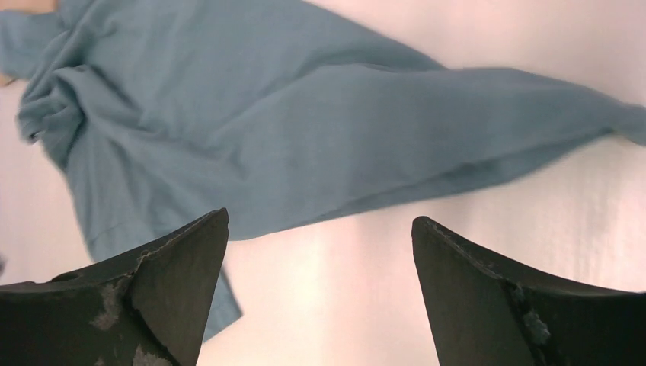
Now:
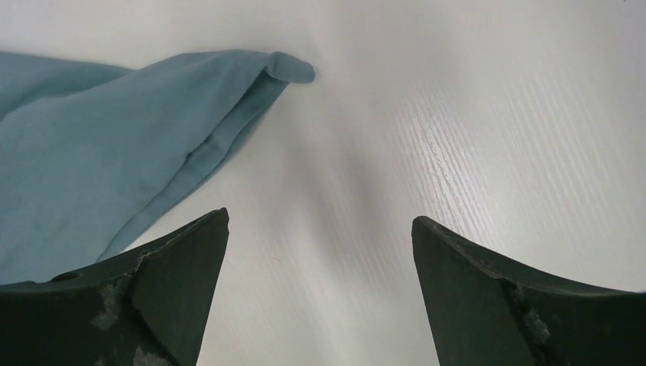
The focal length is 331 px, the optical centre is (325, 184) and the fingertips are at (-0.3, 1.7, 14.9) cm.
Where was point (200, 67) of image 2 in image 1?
[537, 93]
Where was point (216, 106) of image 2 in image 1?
[531, 137]
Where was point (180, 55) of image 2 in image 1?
[508, 69]
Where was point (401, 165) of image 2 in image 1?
out of view
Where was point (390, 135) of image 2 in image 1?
out of view
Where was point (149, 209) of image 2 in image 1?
[393, 194]
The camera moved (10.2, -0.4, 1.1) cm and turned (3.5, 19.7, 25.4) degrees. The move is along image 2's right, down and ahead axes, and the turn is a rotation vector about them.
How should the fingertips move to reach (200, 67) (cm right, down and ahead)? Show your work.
Same point in image 1: (537, 93)
Lens distortion: small
Corrected for the turn = (537, 93) rotated by (-3.5, -19.7, -25.4) degrees = (357, 75)
Disparity in x = 357 − 200 = 157 px
Pixels from centre = 357 − 325 = 32 px
Depth = (focal length × move right − pixels from centre × move ahead) / disparity = (331 × 10.2 − 32 × 1.1) / 157 = (3376.2 − 35.2) / 157 = 3341 / 157 = 21.3 cm
Right of the camera = (x − centre x) × depth / focal length = (200 − 325) × 21.3 / 331 = -8.0 cm
Down from the camera = (y − centre y) × depth / focal length = (67 − 184) × 21.3 / 331 = -7.5 cm
From the fingertips = (right, down, depth) − fingertips = (-8.0, -7.5, 21.3) − (-0.3, 1.7, 14.9) = (-7.7, -9.2, 6.4) cm
Between the fingers? no
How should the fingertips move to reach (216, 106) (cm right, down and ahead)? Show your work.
Same point in image 1: (531, 137)
Lens distortion: small
Corrected for the turn = (531, 137) rotated by (-3.5, -19.7, -25.4) degrees = (369, 112)
Disparity in x = 369 − 216 = 153 px
Pixels from centre = 369 − 325 = 44 px
Depth = (focal length × move right − pixels from centre × move ahead) / disparity = (331 × 10.2 − 44 × 1.1) / 153 = (3376.2 − 48.4) / 153 = 3327.8 / 153 = 21.8 cm
Right of the camera = (x − centre x) × depth / focal length = (216 − 325) × 21.8 / 331 = -7.2 cm
Down from the camera = (y − centre y) × depth / focal length = (106 − 184) × 21.8 / 331 = -5.1 cm
From the fingertips = (right, down, depth) − fingertips = (-7.2, -5.1, 21.8) − (-0.3, 1.7, 14.9) = (-6.9, -6.8, 6.9) cm
Between the fingers? no
